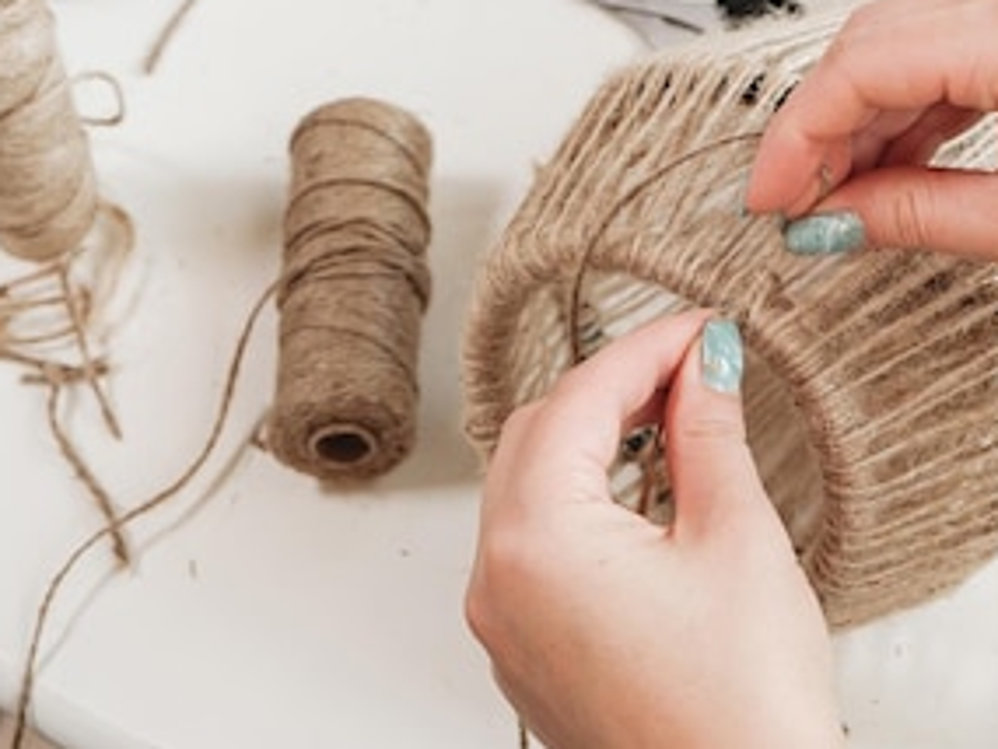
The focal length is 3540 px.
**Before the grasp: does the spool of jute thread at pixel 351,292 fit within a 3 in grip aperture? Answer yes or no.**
Yes

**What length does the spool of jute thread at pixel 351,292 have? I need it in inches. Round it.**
4 in

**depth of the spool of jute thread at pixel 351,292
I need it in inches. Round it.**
39 in

